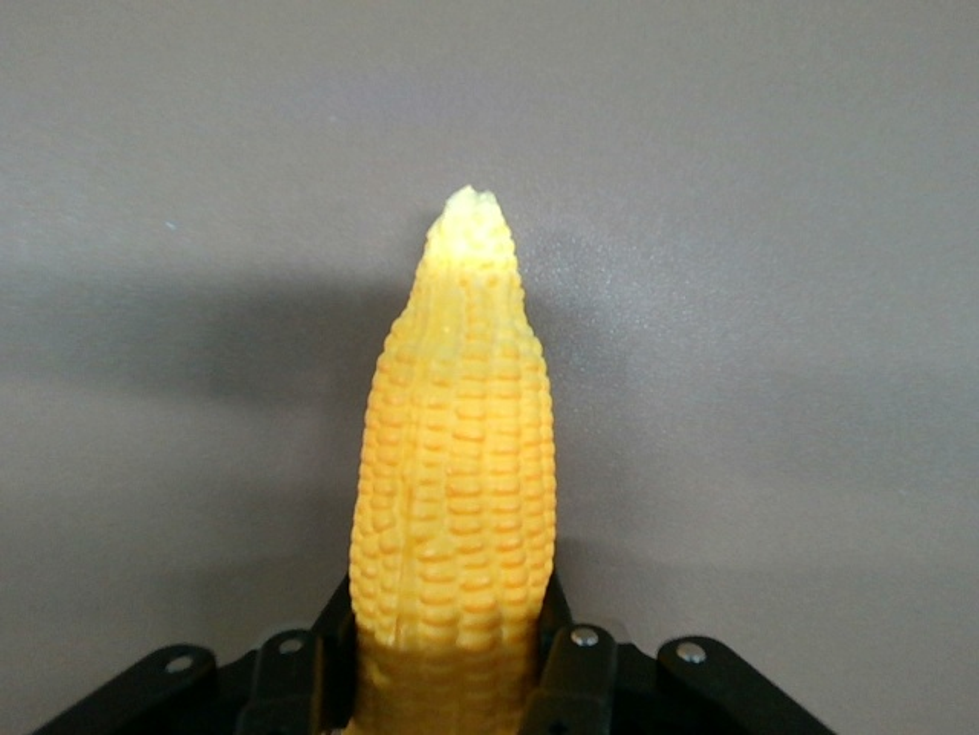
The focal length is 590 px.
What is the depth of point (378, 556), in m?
0.12
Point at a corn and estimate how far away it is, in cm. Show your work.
Pixel: (453, 516)
Endpoints: (361, 460), (552, 460)
Apparent size = 552 - 361 = 191 px
Real size ~ 4.0 cm
Distance = focal length * real size / apparent size = 590 * 4.0 / 191 = 12.4 cm
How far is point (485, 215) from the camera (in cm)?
13.3
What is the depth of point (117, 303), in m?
0.15
